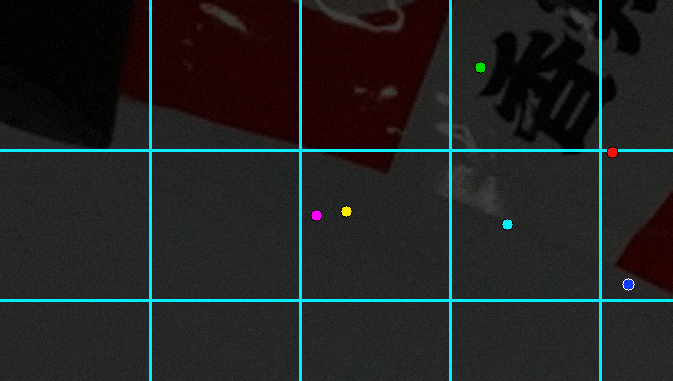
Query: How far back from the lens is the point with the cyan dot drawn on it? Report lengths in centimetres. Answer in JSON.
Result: {"value_cm": 17.0}
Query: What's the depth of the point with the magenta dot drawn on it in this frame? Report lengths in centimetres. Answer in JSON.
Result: {"value_cm": 18.4}
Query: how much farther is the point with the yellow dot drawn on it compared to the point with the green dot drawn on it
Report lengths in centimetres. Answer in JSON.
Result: {"value_cm": 3.5}
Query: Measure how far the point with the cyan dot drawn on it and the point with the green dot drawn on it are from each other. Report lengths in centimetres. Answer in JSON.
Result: {"value_cm": 4.3}
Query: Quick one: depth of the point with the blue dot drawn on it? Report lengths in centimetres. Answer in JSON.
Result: {"value_cm": 17.0}
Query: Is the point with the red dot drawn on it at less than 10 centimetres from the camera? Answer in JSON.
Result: {"value": false}
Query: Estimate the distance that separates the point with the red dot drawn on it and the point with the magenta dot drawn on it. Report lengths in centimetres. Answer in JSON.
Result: {"value_cm": 7.6}
